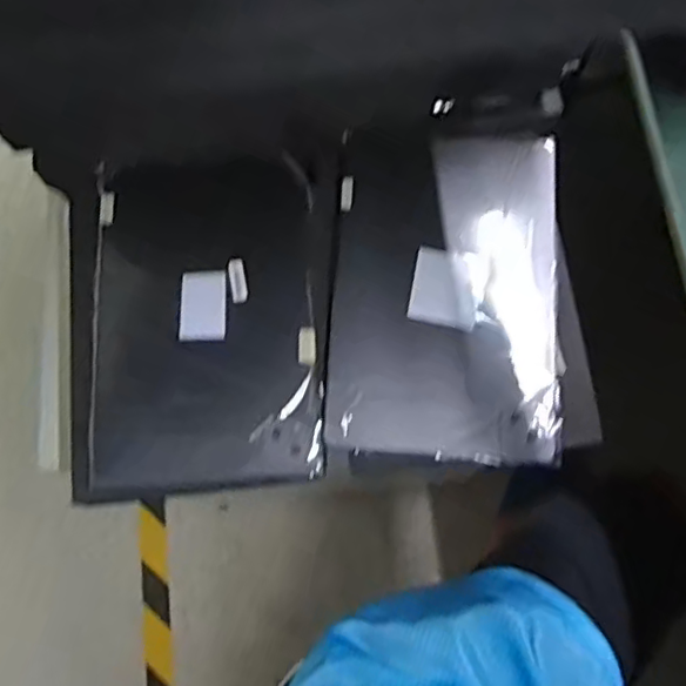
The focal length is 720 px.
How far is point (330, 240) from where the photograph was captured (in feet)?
1.842

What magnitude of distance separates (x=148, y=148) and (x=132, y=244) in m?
0.079

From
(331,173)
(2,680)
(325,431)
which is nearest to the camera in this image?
(325,431)

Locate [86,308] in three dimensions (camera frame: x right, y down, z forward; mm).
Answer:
(-199, -27, 555)

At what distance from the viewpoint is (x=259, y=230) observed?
57.1 centimetres

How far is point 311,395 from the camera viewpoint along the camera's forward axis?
20.78 inches

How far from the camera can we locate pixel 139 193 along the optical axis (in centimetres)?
57.6

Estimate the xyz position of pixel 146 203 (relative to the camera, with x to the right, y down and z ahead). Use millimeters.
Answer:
(-158, -112, 576)

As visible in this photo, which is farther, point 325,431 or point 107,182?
point 107,182

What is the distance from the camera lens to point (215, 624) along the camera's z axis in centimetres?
108.9

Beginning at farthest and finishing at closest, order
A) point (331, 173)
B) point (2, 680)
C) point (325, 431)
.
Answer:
point (2, 680), point (331, 173), point (325, 431)

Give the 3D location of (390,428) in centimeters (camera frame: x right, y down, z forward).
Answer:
(3.4, 6.2, 51.8)

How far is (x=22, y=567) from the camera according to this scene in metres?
1.111

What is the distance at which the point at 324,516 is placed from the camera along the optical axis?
3.654 feet

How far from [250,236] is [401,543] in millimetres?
653

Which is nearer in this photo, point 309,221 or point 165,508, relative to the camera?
point 309,221

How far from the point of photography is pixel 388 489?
109.4 centimetres

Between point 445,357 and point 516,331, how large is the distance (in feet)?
0.202

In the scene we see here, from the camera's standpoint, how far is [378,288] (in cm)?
54.8

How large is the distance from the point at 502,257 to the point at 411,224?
0.245 ft

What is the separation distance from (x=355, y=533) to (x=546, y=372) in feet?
2.103

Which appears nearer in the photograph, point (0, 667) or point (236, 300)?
point (236, 300)

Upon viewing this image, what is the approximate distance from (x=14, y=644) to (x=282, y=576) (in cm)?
41.0
